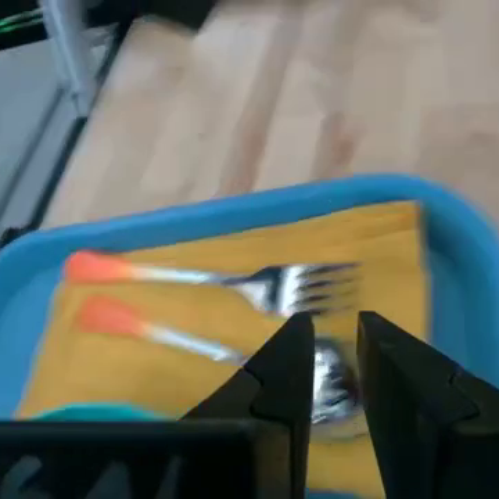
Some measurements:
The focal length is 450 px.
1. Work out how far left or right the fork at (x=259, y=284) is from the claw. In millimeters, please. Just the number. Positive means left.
+26
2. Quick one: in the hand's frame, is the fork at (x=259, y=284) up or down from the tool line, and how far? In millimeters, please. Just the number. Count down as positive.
+38
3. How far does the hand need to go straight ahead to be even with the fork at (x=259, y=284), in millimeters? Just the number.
107
